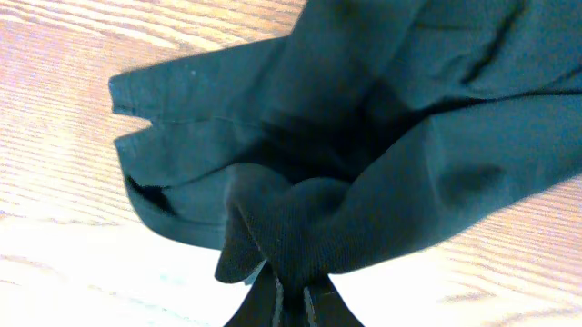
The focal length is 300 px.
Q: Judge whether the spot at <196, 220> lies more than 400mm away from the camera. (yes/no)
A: no
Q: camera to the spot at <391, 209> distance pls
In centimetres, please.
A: 25.5cm, roughly.
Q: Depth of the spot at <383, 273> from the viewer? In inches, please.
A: About 11.0in from the camera.
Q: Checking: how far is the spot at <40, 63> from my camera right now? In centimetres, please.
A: Approximately 29.4cm.
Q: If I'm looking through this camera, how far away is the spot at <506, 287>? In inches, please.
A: Approximately 10.9in.
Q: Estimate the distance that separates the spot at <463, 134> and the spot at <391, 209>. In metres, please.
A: Best guess: 0.096m.
